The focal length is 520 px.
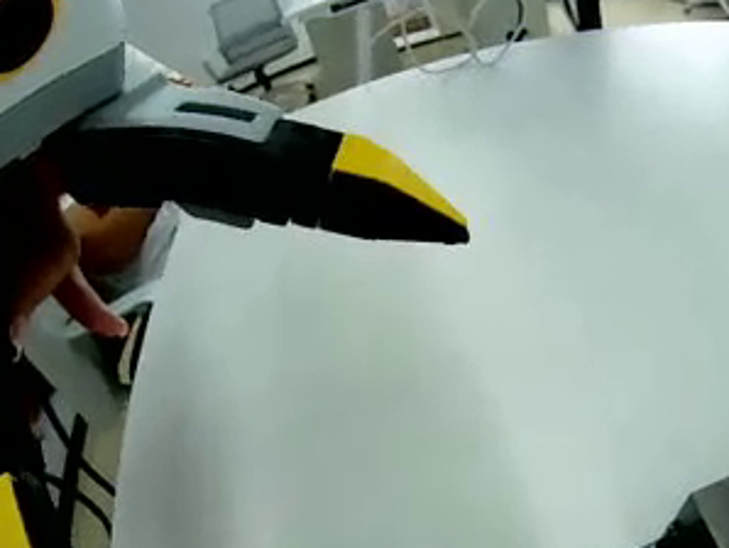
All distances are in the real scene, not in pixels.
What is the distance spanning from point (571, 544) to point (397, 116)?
1.194 ft

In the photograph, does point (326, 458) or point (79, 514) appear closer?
point (326, 458)

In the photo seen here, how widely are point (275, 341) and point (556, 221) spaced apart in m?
0.149

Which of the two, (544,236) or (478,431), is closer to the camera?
(478,431)

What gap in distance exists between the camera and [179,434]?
0.228 metres

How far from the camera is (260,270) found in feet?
1.006

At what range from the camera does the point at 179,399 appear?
0.246 m

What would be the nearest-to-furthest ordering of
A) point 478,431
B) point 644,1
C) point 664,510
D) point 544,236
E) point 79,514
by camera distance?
point 664,510 → point 478,431 → point 544,236 → point 79,514 → point 644,1

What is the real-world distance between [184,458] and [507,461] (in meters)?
0.144

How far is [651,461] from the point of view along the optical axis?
0.136 metres

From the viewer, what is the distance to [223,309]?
29.1 centimetres

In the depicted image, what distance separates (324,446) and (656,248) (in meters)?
0.167

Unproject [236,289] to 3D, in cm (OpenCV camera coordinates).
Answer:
(-7.6, 0.6, 30.2)

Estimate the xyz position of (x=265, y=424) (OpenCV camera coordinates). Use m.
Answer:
(-0.043, 0.061, 0.211)

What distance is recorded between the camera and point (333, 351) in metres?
0.228

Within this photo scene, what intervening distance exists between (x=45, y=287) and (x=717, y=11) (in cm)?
397.8

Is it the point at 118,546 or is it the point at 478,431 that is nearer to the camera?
the point at 478,431

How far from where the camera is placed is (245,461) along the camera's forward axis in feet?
0.656

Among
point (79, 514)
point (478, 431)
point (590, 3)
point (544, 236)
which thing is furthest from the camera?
point (79, 514)

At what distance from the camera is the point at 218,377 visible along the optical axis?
0.247 m

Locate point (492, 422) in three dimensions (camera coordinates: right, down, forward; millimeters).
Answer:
(44, 51, 171)

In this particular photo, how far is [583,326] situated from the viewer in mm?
189

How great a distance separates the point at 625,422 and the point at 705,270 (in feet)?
0.291
